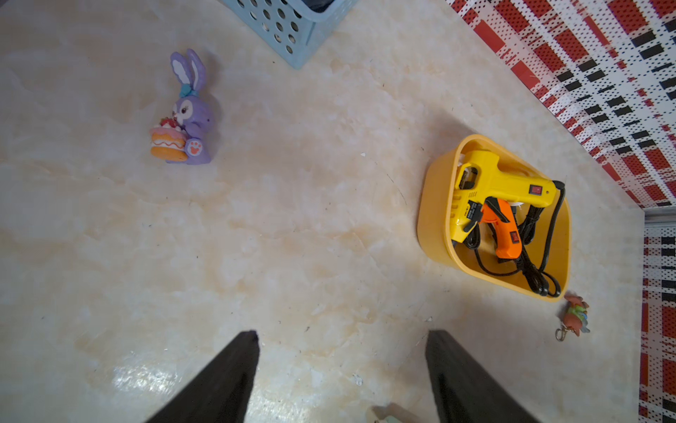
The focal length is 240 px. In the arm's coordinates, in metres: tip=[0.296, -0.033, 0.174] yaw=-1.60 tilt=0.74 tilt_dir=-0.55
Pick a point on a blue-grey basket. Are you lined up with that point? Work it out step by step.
Blue-grey basket: at (292, 28)
Spot straight below the gripper: (275, 286)
Gap right in the picture ≈ -0.002 m
Gap up in the picture ≈ 0.225 m
Picture right, in the arm's axes = (cos(yaw), sin(yaw)) = (cos(-1.60), sin(-1.60)) = (-0.029, -1.000)
Picture up, in the arm's axes = (-sin(yaw), cos(yaw)) = (1.000, -0.029)
Move = gap right · picture right + gap up · picture up = -0.002 · (-0.029, -1.000) + 0.225 · (1.000, -0.029) = (0.225, -0.005) m
New position = tip + move = (0.296, -0.033) + (0.225, -0.005) = (0.521, -0.038) m
Length of the move = √(0.225² + (-0.005)²) = 0.225 m
Lined up (within 0.02 m)? 0.225 ≥ 0.02, so no
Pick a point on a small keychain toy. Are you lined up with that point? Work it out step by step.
Small keychain toy: at (177, 137)
Spot straight below the gripper: (275, 286)
Gap right in the picture ≈ -0.086 m
Gap up in the picture ≈ 0.118 m
Picture right, in the arm's axes = (cos(yaw), sin(yaw)) = (cos(-1.60), sin(-1.60)) = (-0.029, -1.000)
Picture up, in the arm's axes = (-sin(yaw), cos(yaw)) = (1.000, -0.029)
Move = gap right · picture right + gap up · picture up = -0.086 · (-0.029, -1.000) + 0.118 · (1.000, -0.029) = (0.120, 0.083) m
New position = tip + move = (0.296, -0.033) + (0.120, 0.083) = (0.416, 0.050) m
Length of the move = √(0.120² + 0.083²) = 0.146 m
Lined up (within 0.02 m)? 0.146 ≥ 0.02, so no
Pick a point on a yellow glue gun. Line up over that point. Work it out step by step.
Yellow glue gun: at (482, 182)
Spot straight below the gripper: (275, 286)
Gap right in the picture ≈ 0.217 m
Gap up in the picture ≈ 0.104 m
Picture right, in the arm's axes = (cos(yaw), sin(yaw)) = (cos(-1.60), sin(-1.60)) = (-0.029, -1.000)
Picture up, in the arm's axes = (-sin(yaw), cos(yaw)) = (1.000, -0.029)
Move = gap right · picture right + gap up · picture up = 0.217 · (-0.029, -1.000) + 0.104 · (1.000, -0.029) = (0.098, -0.220) m
New position = tip + move = (0.296, -0.033) + (0.098, -0.220) = (0.394, -0.253) m
Length of the move = √(0.098² + (-0.220)²) = 0.241 m
Lined up to begin with (within 0.02 m)? 0.241 ≥ 0.02, so no
